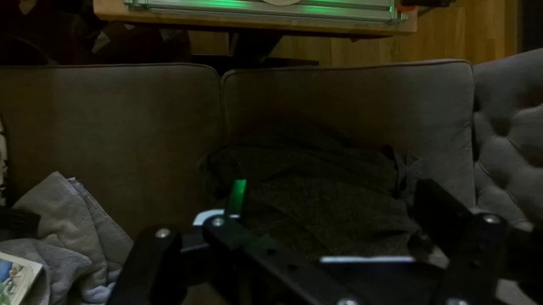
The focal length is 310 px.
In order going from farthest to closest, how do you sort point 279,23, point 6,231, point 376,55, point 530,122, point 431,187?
point 376,55, point 530,122, point 6,231, point 279,23, point 431,187

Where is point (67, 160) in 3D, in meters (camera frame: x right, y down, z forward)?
(-0.525, 0.014, 0.793)

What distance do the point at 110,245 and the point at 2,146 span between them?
1.159 feet

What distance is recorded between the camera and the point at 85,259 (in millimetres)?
760

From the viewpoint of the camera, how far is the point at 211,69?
34.20 inches

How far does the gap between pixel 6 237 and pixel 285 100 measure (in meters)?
0.752

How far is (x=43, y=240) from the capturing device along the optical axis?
2.448ft

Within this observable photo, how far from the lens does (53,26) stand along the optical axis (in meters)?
0.904

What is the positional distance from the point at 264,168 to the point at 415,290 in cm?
62.4

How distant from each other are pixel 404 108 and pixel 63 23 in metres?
1.041

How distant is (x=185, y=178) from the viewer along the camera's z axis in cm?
85.2

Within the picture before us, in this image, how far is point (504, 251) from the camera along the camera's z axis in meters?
0.093

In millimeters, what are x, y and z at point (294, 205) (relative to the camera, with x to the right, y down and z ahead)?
(42, 103, 630)

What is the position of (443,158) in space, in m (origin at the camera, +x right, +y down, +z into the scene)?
(0.543, 0.011, 0.998)

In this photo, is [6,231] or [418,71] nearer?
[6,231]

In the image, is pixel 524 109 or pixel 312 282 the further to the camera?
pixel 524 109

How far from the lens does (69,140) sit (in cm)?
79.2

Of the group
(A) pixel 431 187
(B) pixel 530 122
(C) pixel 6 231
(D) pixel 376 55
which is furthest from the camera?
(D) pixel 376 55

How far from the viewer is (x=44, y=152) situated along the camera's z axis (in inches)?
30.96

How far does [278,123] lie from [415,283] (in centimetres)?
75.8

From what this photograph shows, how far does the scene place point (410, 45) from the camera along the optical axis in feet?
4.256

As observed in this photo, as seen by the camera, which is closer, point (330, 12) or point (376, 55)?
point (330, 12)

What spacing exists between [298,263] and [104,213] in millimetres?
851
